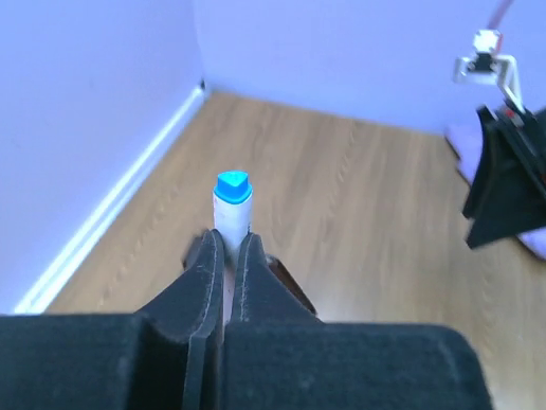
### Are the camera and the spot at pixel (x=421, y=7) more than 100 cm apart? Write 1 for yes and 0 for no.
0

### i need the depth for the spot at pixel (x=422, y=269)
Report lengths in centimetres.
54.8 cm or so.

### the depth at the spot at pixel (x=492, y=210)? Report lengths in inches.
It's about 15.1 in away.

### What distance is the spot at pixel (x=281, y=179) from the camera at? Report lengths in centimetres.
65.8 cm, roughly.

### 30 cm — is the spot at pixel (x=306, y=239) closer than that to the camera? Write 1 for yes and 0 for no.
0

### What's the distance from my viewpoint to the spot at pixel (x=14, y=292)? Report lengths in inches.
It's about 20.2 in away.

